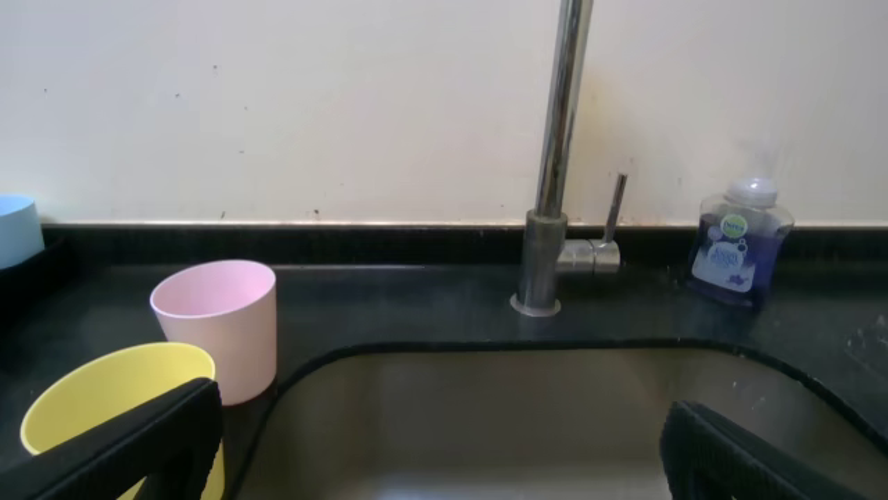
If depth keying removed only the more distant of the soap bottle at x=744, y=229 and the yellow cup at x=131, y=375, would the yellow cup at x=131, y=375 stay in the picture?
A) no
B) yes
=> B) yes
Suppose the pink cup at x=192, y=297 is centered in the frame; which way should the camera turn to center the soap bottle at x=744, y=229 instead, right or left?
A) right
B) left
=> A) right
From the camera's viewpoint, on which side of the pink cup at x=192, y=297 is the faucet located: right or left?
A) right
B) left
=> A) right
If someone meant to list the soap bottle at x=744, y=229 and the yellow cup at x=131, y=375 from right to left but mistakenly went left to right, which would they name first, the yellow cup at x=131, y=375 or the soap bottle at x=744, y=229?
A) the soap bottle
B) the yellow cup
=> B) the yellow cup
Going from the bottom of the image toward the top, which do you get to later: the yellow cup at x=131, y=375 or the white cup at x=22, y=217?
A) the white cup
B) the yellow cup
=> A) the white cup
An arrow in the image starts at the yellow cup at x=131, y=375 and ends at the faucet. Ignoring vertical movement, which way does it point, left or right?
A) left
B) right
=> B) right
